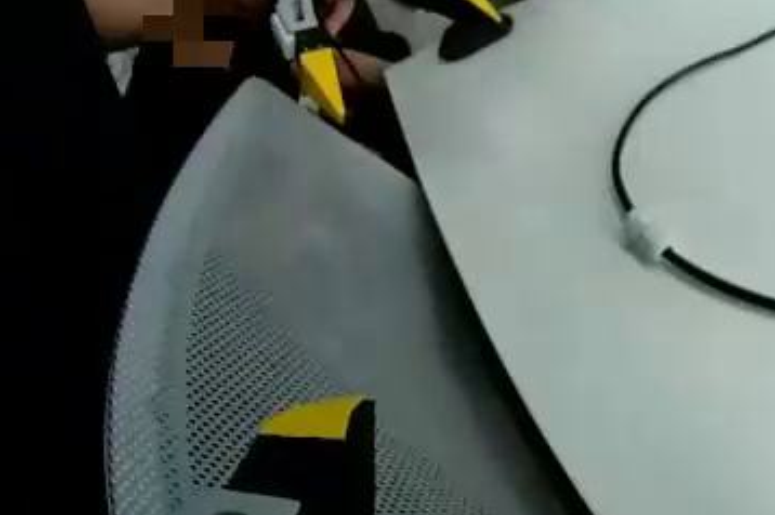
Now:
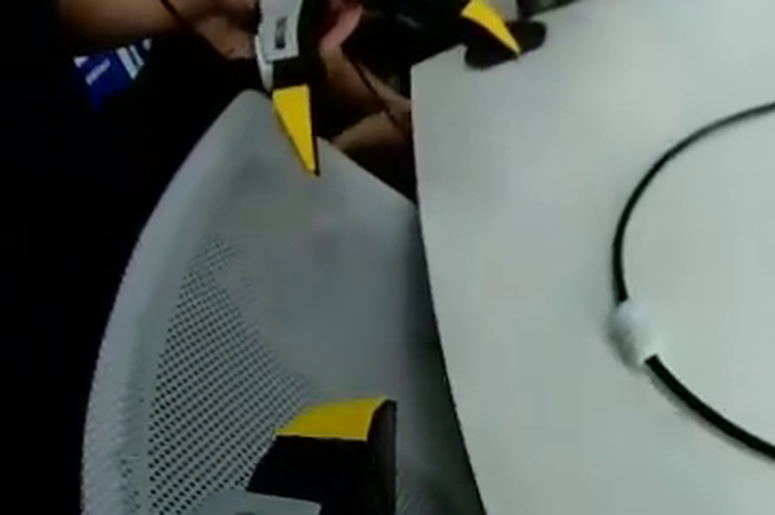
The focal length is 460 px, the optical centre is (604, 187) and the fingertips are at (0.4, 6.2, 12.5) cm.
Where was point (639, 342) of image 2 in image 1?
[653, 240]
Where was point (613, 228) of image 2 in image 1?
[609, 158]
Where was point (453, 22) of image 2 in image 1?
[443, 0]
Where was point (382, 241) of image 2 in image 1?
[389, 213]
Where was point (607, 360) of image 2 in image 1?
[623, 259]
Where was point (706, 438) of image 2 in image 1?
[730, 308]
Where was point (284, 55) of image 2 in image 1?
[305, 25]
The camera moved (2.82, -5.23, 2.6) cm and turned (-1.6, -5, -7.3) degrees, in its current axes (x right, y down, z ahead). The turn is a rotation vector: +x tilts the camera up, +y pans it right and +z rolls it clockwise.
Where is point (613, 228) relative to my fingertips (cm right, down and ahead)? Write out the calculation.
Match in image 1: (609, 158)
Lens distortion: small
With the camera's turn undone = (609, 158) rotated by (1.6, 5, 7.3) degrees = (654, 148)
Shift in y = 148 − 228 = -80 px
Pixels from centre = 148 − 187 = -39 px
Depth = (focal length × move down − pixels from centre × move ahead) ÷ shift = (460 × (-5.23) − (-39) × 2.6) ÷ (-80) = (-2405.8 − (-101.4)) ÷ (-80) = -2304.4 ÷ (-80) = 28.8 cm
Right of the camera = (x − centre x) × depth ÷ focal length = (613 − 604) × 28.8 ÷ 460 = 0.6 cm
Down from the camera = (y − centre y) × depth ÷ focal length = (228 − 187) × 28.8 ÷ 460 = 2.6 cm
Offset = (right, down, depth) − fingertips = (0.6, 2.6, 28.8) − (0.4, 6.2, 12.5) = (0.2, -3.6, 16.3) cm
Between the fingers? no
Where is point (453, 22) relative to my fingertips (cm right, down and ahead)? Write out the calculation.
Match in image 1: (443, 0)
Lens distortion: large, but it mostly cancels out here
With the camera's turn undone = (443, 0) rotated by (1.6, 5, 7.3) degrees = (510, -27)
Shift in x = 510 − 453 = 57 px
Pixels from centre = 510 − 604 = -94 px
Depth = (focal length × move right − pixels from centre × move ahead) ÷ shift = (460 × 2.82 − (-94) × 2.6) ÷ 57 = (1297.2 − (-244.4)) ÷ 57 = 1541.6 ÷ 57 = 27.0 cm
Right of the camera ≈ -9.7 cm
Down from the camera ≈ -10.6 cm
Offset = (right, down, depth) − fingertips = (-9.7, -10.6, 27.0) − (0.4, 6.2, 12.5) = (-10.1, -16.8, 14.5) cm
Between the fingers? no
